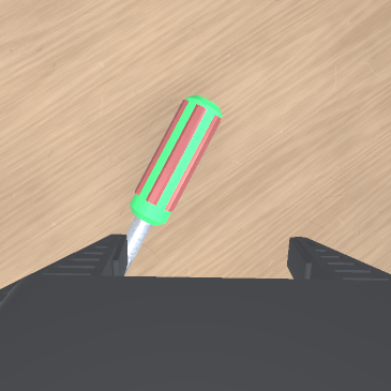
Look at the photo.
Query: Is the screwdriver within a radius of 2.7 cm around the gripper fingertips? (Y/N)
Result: N.
